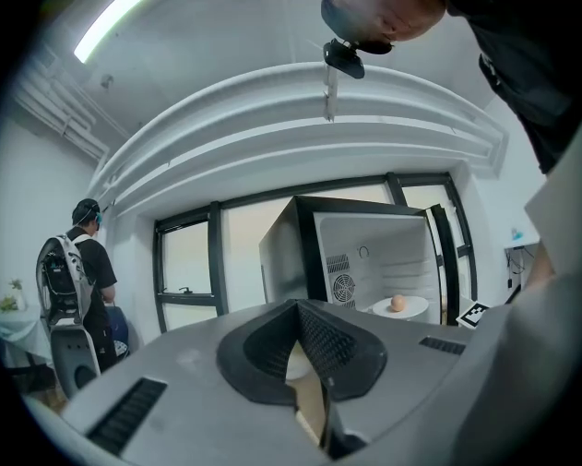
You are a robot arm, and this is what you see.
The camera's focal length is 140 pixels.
the spot at pixel (340, 159) depth:
89.3 cm.
the spot at pixel (407, 260) depth:
34.6 cm.
the spot at pixel (357, 201) depth:
19.1 cm.
the spot at pixel (382, 125) depth:
78.2 cm.
the spot at pixel (302, 316) depth:
9.7 cm.
the spot at pixel (220, 246) depth:
116.8 cm.
distance from camera to the spot at pixel (290, 177):
104.9 cm.
